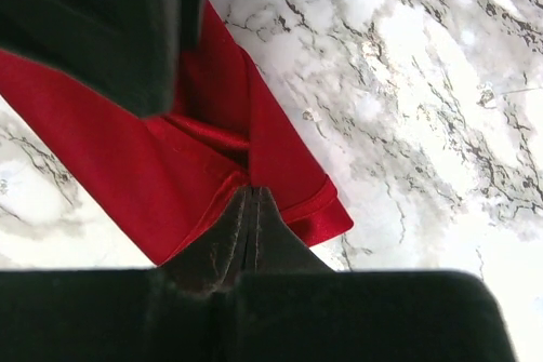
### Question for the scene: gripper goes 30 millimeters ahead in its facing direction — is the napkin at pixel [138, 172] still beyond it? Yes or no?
No

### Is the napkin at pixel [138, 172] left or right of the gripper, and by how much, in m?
Left: 0.045 meters

